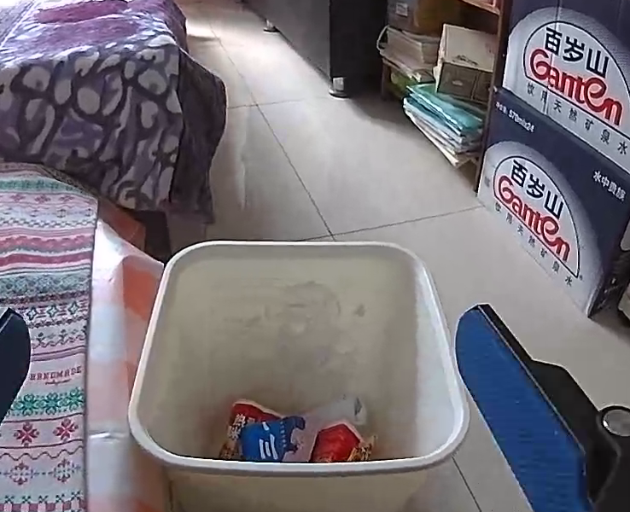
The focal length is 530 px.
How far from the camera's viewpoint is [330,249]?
0.472 meters

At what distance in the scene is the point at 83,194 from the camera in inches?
21.62

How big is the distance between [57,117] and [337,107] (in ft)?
2.860

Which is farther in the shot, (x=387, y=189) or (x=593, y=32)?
(x=387, y=189)

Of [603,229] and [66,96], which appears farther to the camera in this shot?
[603,229]

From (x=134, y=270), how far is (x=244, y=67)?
1.300m

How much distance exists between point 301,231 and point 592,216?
49.2 centimetres

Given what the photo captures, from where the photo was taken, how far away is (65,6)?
861 millimetres

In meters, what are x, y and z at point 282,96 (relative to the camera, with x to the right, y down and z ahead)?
(-0.084, -0.435, 1.397)

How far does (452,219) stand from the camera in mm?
971

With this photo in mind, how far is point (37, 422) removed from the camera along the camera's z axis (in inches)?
11.99

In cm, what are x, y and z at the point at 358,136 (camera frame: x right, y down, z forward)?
(10.7, -27.9, 122.7)

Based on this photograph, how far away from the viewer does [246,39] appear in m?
1.837

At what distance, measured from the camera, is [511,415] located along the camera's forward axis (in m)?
0.091

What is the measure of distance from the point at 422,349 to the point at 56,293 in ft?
0.995

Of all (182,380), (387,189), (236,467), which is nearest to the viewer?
(236,467)

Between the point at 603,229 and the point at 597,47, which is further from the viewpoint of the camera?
the point at 603,229

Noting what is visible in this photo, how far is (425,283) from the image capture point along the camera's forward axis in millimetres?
440

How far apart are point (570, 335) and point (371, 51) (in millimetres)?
914

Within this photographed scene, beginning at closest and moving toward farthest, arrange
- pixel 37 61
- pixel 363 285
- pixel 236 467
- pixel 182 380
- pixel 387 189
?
1. pixel 236 467
2. pixel 182 380
3. pixel 363 285
4. pixel 37 61
5. pixel 387 189

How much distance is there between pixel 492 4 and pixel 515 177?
312 millimetres

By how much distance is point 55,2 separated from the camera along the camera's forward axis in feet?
2.971

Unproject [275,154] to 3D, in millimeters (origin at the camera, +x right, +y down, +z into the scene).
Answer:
(-87, -225, 1149)
